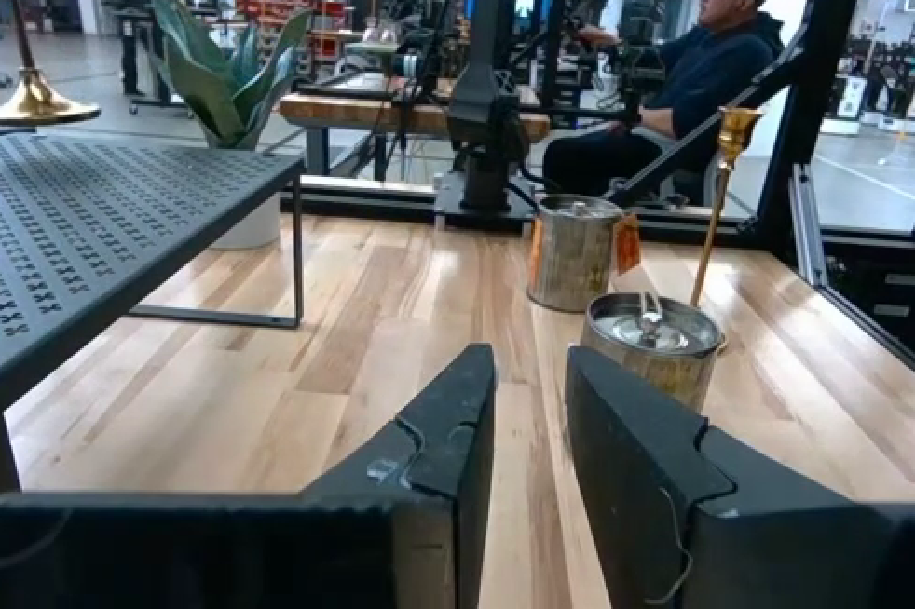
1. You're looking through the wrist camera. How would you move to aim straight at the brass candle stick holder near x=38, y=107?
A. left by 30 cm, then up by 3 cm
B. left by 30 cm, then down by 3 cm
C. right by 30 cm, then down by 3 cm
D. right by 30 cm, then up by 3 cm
A
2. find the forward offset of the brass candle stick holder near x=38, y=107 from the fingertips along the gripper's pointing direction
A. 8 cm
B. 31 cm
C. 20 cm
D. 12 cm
B
